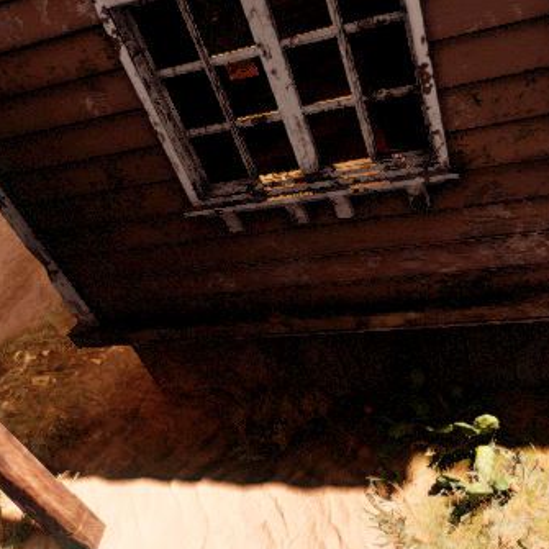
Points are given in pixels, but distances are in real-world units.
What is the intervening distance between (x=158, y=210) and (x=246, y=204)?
618 millimetres

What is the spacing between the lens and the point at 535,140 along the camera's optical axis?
2.21m

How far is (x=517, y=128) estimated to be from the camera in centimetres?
221

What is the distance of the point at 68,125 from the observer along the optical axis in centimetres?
287

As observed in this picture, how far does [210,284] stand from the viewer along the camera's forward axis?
11.2ft

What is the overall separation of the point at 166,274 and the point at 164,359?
1056 mm

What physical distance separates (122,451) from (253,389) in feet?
3.55

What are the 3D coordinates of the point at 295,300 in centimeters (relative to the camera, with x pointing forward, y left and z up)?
(331, -15, -15)

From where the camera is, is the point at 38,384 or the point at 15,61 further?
the point at 38,384

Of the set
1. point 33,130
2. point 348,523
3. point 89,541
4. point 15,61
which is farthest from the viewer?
point 89,541

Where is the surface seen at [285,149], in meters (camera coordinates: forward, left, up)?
(5.31, -0.14, 1.30)

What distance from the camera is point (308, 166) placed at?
268cm

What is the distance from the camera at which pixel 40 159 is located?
122 inches

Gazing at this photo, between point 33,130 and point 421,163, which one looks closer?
point 421,163

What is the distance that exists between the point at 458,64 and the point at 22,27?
81.9 inches

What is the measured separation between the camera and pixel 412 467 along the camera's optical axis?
335 centimetres

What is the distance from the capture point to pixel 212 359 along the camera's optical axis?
4.14m

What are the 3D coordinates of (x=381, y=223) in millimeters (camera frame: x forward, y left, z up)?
(2758, -581, 281)

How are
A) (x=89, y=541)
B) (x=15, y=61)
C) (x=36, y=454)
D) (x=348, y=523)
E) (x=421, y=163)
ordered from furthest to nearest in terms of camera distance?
(x=36, y=454), (x=89, y=541), (x=348, y=523), (x=15, y=61), (x=421, y=163)

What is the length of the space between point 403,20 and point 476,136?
0.63 meters

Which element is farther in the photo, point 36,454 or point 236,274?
point 36,454

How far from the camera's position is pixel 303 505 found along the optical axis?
3458mm

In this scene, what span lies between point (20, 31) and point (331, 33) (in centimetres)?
154
